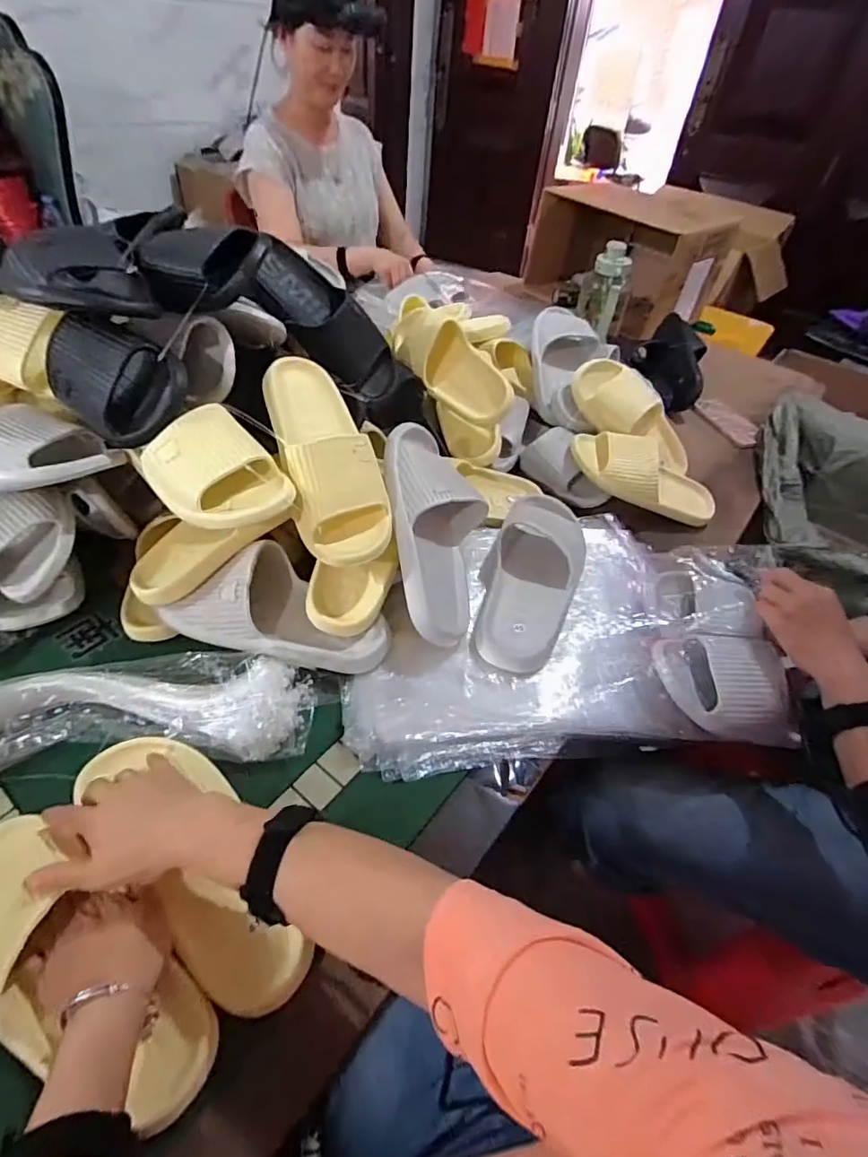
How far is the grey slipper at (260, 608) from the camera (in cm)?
58.9
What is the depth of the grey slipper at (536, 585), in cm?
68.3
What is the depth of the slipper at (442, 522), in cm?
64.6
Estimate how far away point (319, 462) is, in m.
0.555
